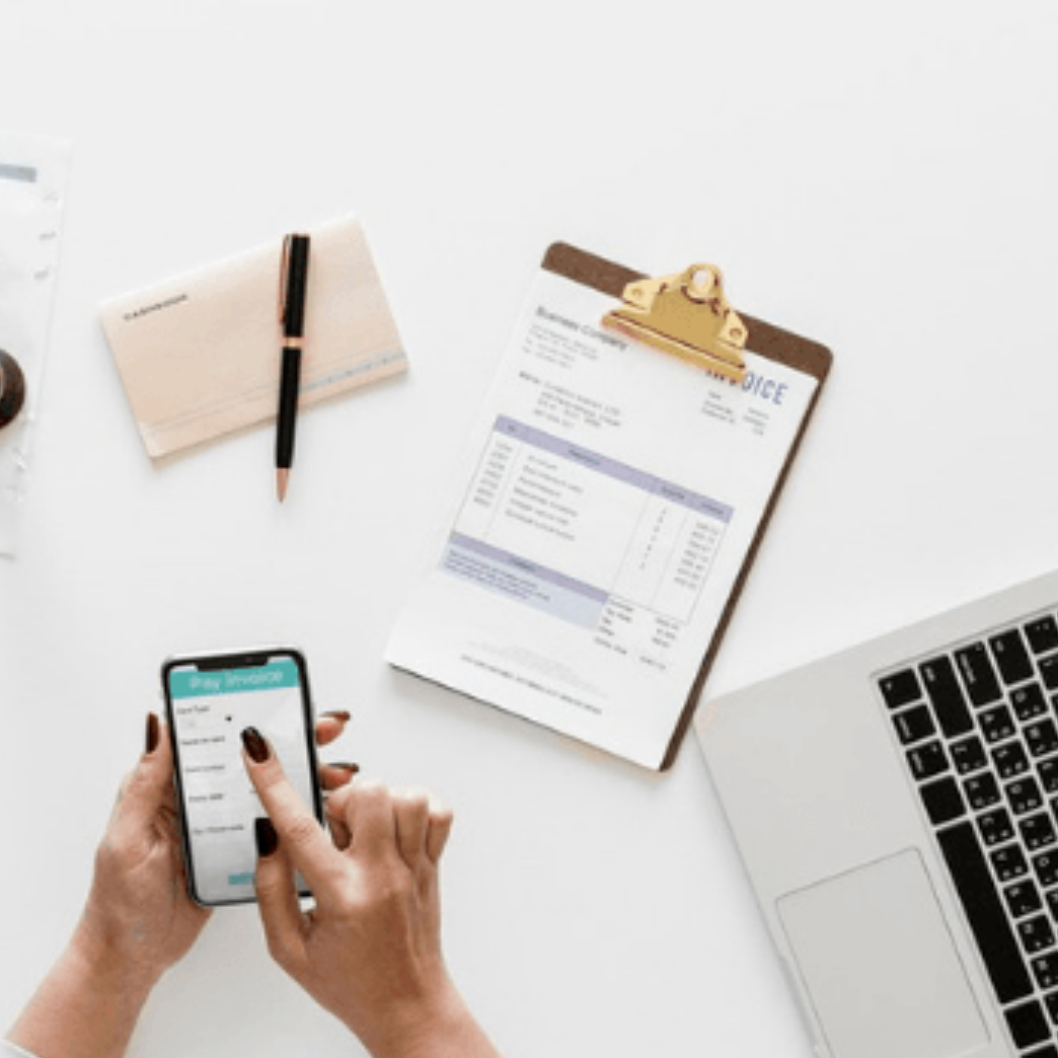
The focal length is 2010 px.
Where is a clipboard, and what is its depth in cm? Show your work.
Pixel: (576, 597)
Edge pixels: (515, 712), (715, 275)
Apparent span = √((715 - 515)² + (712 - 275)²) = 481 px
Physical span ≈ 24.3 cm
Distance = focal length × physical span / apparent span = 2010 × 24.3 / 481 = 101.5 cm
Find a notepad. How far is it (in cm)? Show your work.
Pixel: (238, 338)
Edge pixels: (123, 378), (384, 296)
Apparent span = √((384 - 123)² + (378 - 296)²) = 274 px
Physical span ≈ 13.7 cm
Distance = focal length × physical span / apparent span = 2010 × 13.7 / 274 = 100.5 cm
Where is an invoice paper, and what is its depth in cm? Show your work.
Pixel: (597, 527)
Edge pixels: (524, 715), (664, 357)
Apparent span = √((664 - 524)² + (715 - 357)²) = 384 px
Physical span ≈ 19.4 cm
Distance = focal length × physical span / apparent span = 2010 × 19.4 / 384 = 101.5 cm
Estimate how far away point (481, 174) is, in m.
1.009
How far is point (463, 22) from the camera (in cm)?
100.6
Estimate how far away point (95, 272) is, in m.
1.008
